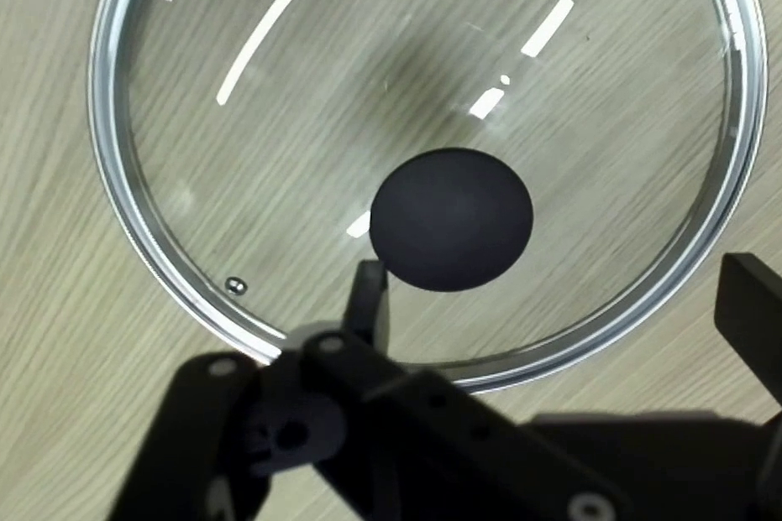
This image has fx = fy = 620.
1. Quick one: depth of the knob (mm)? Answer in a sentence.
Seen from the camera, the knob lies at a depth of 212 millimetres.
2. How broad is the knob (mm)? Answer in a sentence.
The knob measures 57 millimetres across.
